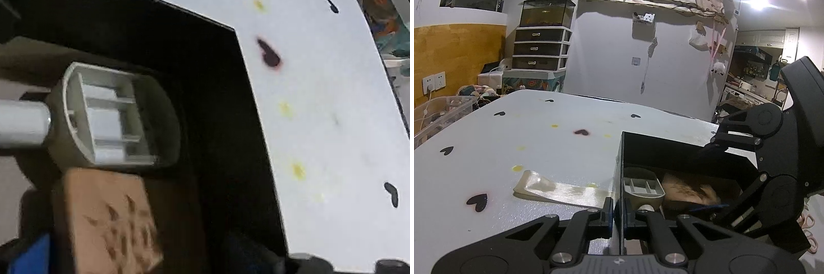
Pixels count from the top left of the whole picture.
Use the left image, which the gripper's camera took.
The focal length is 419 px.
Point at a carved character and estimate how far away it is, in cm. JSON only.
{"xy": [129, 262], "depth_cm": 16.2}
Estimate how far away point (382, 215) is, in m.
0.340
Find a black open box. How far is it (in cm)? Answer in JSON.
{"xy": [248, 104], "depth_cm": 17.3}
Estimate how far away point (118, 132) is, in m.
0.186
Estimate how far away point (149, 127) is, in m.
0.197
